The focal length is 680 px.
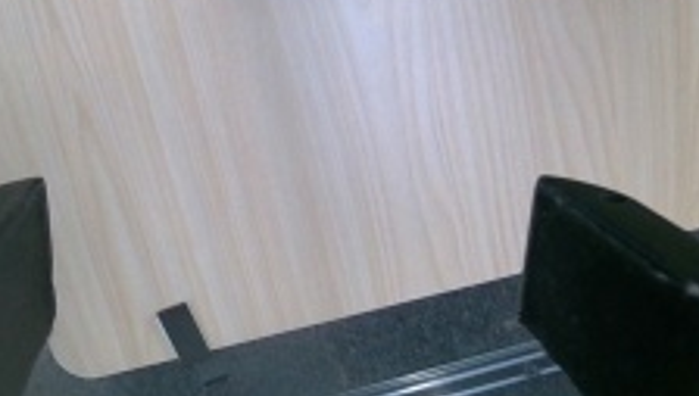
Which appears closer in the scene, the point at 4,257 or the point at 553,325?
the point at 4,257

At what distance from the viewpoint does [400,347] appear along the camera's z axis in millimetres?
1262

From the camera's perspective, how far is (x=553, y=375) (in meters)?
1.34

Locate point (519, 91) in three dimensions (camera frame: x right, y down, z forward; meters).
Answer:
(0.098, -0.063, 0.422)

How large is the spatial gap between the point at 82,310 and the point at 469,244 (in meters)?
0.25

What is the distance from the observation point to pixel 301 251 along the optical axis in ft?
1.41

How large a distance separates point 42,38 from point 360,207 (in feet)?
0.70

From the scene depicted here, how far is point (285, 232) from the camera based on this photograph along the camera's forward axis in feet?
1.39

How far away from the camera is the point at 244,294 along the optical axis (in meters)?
0.43

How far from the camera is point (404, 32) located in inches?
15.52

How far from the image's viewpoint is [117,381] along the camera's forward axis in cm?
118.2

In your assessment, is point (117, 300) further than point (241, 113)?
Yes

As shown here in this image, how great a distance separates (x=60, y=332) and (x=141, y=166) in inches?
4.99

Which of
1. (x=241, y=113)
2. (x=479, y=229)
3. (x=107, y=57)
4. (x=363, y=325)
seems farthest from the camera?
(x=363, y=325)

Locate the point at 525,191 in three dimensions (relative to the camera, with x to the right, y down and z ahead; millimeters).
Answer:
(107, -4, 447)

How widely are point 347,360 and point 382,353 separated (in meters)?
0.06

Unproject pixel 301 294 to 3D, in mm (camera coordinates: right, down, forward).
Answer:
(-32, 62, 442)

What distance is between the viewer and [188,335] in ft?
1.42

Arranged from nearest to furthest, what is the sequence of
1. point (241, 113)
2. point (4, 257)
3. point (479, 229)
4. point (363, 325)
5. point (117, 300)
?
1. point (4, 257)
2. point (241, 113)
3. point (117, 300)
4. point (479, 229)
5. point (363, 325)

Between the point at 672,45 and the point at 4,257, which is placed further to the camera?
the point at 672,45

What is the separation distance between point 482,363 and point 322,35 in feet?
3.38

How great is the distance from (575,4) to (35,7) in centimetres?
30.3

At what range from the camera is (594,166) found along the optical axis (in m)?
0.45
